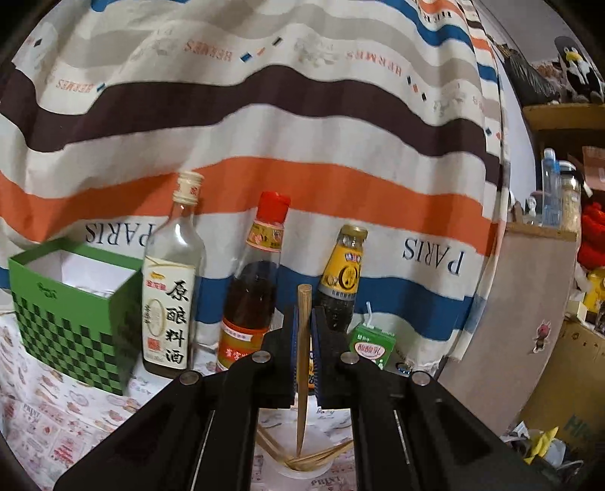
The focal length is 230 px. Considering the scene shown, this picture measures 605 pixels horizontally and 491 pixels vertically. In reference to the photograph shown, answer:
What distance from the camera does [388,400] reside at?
0.06 m

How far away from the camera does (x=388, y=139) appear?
0.27 meters

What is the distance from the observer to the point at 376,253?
1.072 ft

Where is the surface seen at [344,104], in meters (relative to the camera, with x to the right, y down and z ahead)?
(0.055, -0.189, 0.251)

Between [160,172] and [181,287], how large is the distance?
0.526 feet

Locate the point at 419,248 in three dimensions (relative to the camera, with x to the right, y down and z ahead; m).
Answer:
(0.187, -0.006, 0.335)

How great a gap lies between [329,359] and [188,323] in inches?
8.02

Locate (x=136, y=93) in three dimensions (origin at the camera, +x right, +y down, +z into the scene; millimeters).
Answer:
(-180, -174, 160)

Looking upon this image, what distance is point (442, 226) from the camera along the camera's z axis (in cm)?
28.4

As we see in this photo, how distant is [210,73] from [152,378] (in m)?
0.41

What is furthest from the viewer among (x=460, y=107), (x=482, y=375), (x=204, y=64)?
(x=482, y=375)

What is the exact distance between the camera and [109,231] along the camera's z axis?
257 millimetres

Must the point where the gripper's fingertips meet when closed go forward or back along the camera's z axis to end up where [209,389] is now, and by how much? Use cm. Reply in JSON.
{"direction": "back", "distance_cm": 6.0}

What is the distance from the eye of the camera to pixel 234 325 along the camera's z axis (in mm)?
254

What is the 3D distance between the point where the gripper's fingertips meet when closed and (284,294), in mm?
180

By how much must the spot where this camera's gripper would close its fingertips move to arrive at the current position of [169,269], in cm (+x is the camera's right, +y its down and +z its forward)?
(-13.6, -1.7, 8.3)

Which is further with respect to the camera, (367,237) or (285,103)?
(367,237)

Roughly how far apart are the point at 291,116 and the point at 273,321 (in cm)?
28.4

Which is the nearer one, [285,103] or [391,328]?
[285,103]

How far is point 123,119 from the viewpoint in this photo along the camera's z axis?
0.17 meters

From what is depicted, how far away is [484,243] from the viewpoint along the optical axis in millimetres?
316

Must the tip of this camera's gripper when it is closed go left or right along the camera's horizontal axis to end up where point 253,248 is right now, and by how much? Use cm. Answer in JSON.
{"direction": "left", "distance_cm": 5.3}

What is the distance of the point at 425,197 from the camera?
0.33 meters

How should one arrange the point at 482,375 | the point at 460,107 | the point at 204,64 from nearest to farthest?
the point at 204,64, the point at 460,107, the point at 482,375

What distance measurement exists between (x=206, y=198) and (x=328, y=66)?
251 mm

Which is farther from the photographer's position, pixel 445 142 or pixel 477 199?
pixel 445 142
